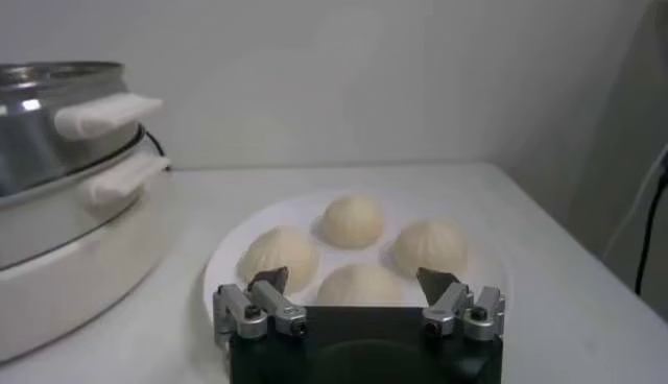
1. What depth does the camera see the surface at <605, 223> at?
68.1 cm or so.
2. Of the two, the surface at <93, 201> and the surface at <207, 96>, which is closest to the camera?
The surface at <93, 201> is nearer the lens.
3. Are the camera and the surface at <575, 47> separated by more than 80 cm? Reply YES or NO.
NO
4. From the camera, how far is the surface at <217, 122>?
I'd say 60.3 cm.
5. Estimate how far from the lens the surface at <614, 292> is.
Its depth is about 38.6 cm.
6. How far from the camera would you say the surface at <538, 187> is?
Somewhere near 64.7 cm.
